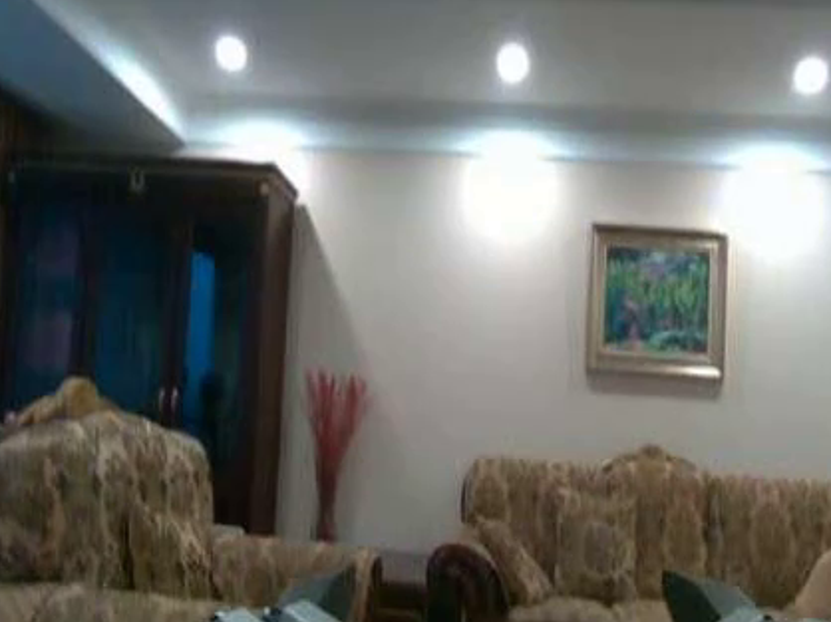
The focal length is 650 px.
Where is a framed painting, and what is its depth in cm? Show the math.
Location: (657, 299)
Edge pixels: (586, 305), (723, 313)
Span in pixels = √((723 - 586)² + (313 - 305)²) = 137 px
Actual span ≈ 78.5 cm
Depth = focal length · actual span / span in pixels = 650 · 78.5 / 137 = 372.4 cm
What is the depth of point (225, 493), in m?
3.449
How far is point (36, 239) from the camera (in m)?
3.565
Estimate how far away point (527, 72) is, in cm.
350.2
